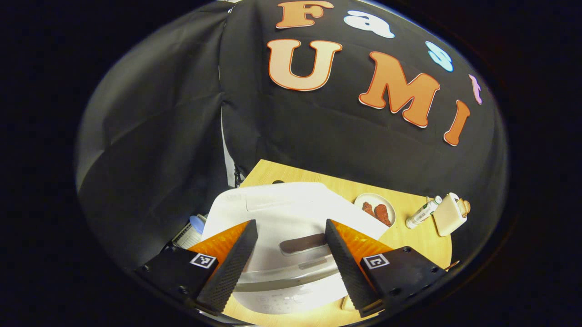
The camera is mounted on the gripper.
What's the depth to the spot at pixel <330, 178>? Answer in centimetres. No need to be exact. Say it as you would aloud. sixty-two centimetres
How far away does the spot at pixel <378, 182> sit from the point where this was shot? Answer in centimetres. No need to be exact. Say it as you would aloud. sixty-seven centimetres
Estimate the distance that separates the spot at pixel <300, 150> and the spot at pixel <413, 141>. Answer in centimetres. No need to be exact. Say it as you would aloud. fifty-five centimetres
